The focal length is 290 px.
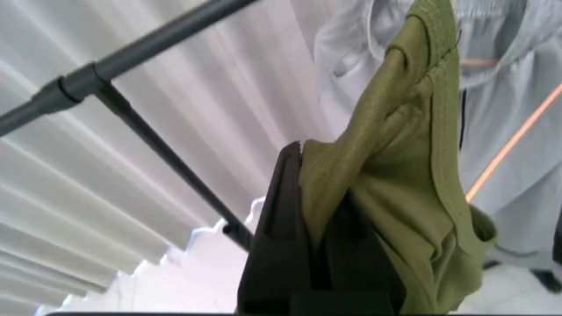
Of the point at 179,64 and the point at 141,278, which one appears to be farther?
the point at 141,278

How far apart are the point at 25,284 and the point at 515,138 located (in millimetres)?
1963

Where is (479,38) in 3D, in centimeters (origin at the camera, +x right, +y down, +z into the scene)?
(27.4, -16.9, 38.9)

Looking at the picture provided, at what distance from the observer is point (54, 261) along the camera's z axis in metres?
1.320

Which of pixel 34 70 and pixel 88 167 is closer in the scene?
pixel 34 70

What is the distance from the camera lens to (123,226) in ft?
4.409

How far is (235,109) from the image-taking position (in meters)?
1.166

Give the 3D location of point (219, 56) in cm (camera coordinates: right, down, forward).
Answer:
(-21.9, -36.4, 99.4)

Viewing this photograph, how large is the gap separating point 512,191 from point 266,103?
2.791 ft

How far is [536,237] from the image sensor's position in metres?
0.621

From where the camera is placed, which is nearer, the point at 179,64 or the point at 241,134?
the point at 179,64

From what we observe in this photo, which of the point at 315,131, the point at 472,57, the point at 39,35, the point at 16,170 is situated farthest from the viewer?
the point at 315,131

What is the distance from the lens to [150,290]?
1.508 m

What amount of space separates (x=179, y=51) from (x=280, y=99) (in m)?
0.427

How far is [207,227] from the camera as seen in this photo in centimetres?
160.2

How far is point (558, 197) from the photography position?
0.502 m

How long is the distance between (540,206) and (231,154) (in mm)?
1078

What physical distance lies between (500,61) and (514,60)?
21 millimetres

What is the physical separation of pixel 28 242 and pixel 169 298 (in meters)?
0.667

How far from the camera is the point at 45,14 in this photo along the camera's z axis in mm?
728

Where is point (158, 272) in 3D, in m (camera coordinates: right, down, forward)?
(-0.682, 0.628, 1.560)

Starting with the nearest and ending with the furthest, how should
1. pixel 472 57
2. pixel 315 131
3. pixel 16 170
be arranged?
pixel 472 57 < pixel 16 170 < pixel 315 131

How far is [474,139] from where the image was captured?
1.567 feet
